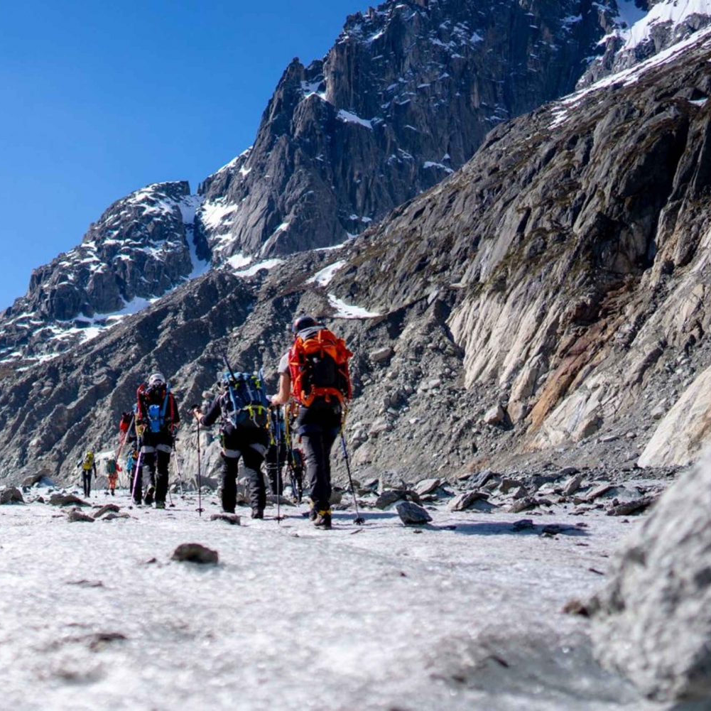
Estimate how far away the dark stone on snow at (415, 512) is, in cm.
763.7
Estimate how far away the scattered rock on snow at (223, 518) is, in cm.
811.7
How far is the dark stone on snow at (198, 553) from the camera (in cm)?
438.3
